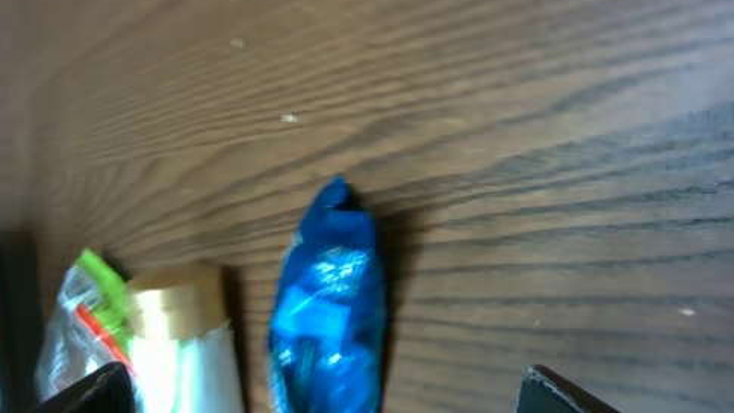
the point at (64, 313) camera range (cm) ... 31.7
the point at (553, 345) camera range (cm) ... 15.2
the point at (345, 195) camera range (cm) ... 19.5
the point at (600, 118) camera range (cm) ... 13.9
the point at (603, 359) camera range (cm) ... 14.4
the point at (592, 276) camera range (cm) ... 14.4
